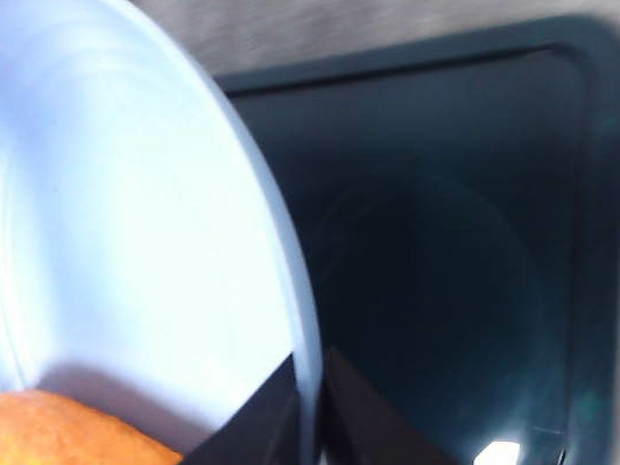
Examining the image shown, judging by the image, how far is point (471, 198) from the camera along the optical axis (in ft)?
0.636

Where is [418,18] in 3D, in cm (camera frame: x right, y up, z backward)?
(4.5, 8.9, -21.8)

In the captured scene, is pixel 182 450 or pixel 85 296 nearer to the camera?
pixel 182 450

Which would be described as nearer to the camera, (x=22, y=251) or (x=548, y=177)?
(x=548, y=177)

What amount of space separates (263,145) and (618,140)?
0.483 ft

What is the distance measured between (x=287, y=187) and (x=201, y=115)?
0.101m

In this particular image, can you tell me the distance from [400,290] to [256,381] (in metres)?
0.083

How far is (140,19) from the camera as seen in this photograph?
0.112 metres

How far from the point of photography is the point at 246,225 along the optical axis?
0.140m

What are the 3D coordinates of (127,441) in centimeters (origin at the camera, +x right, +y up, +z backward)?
(-5.3, -6.0, -15.2)

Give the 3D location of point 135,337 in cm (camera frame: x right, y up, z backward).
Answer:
(-5.9, -3.5, -17.8)

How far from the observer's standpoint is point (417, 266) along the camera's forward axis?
20.2 centimetres

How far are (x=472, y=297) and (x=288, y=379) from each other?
0.108 metres

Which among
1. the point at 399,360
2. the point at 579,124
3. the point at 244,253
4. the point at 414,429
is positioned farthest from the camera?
the point at 399,360

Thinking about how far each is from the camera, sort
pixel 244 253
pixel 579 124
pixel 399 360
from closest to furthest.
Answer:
pixel 244 253 < pixel 579 124 < pixel 399 360

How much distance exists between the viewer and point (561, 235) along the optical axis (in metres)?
0.176

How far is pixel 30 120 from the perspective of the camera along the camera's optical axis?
0.191 m

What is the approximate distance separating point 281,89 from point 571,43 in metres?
0.125

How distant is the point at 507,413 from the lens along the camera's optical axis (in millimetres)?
178

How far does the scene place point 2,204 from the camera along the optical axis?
210 mm

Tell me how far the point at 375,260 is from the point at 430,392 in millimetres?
54

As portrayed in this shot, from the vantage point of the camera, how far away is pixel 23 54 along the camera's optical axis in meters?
0.172
